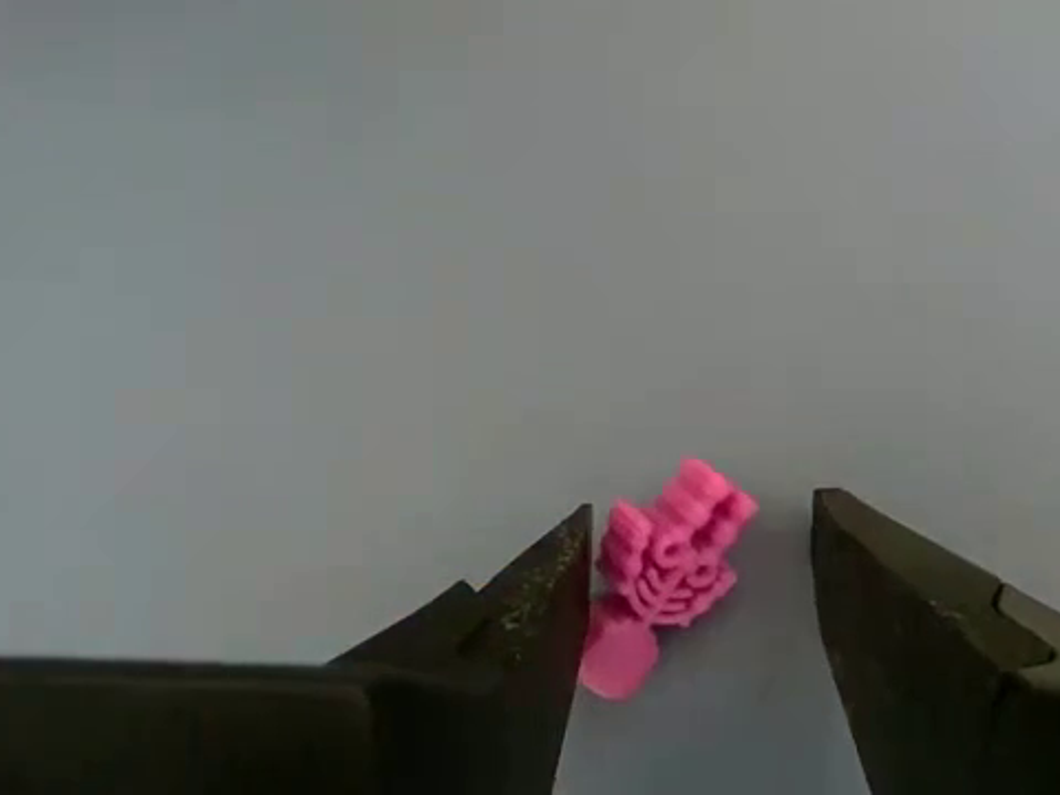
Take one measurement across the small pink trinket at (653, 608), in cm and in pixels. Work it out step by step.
Real span ~ 3.4 cm
Edge pixels: (627, 697), (699, 460)
Apparent span = sqrt((699 - 627)**2 + (697 - 460)**2) = 248 px
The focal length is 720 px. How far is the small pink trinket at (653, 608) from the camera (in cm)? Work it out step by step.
Depth = focal length * real span / apparent span = 720 * 3.4 / 248 = 9.9 cm
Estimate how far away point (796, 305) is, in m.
0.12
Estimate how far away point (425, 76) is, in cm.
13.5
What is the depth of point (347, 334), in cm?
12.2
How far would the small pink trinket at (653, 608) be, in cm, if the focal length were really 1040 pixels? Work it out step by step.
Depth = focal length * real span / apparent span = 1040 * 3.4 / 248 = 14.3 cm
